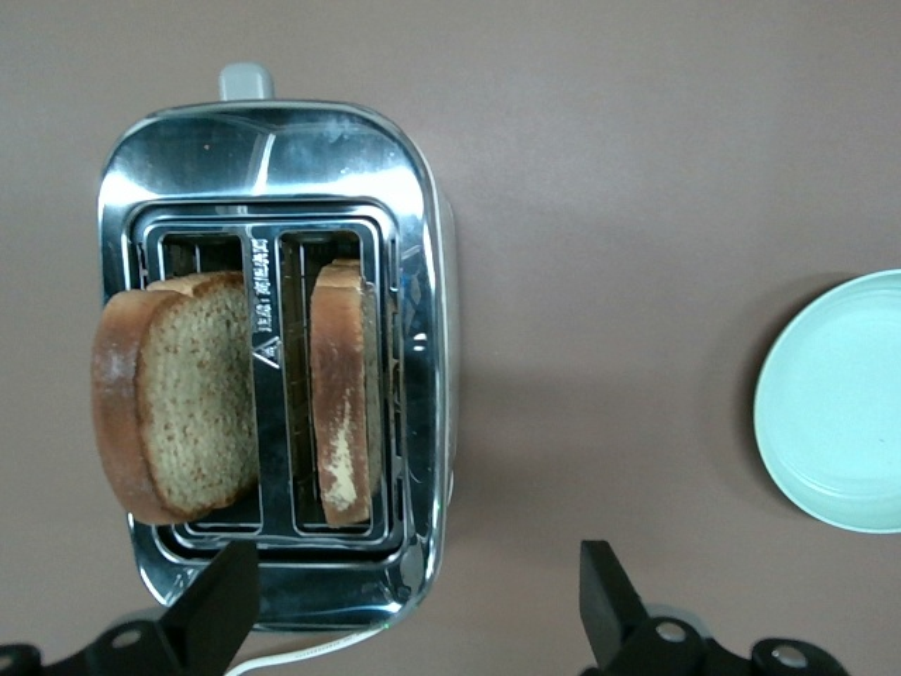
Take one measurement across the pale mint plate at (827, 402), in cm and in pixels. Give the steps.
Physical size ≈ 17.7 cm
Edge pixels: (827, 292), (827, 521)
Size in pixels = 521 - 292 = 229 px
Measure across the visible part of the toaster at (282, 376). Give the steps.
Physical size ≈ 27.8 cm
Edge pixels: (269, 76), (293, 629)
Size in pixels = √((293 - 269)² + (629 - 76)²) = 554 px
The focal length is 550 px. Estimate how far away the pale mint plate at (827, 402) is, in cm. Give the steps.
Depth = focal length · physical size / size in pixels = 550 · 17.7 / 229 = 42.5 cm
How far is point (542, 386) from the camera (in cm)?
42.7
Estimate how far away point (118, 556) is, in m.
0.464
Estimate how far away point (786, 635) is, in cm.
45.3
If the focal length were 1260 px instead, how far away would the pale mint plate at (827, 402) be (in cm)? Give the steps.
Depth = focal length · physical size / size in pixels = 1260 · 17.7 / 229 = 97.4 cm
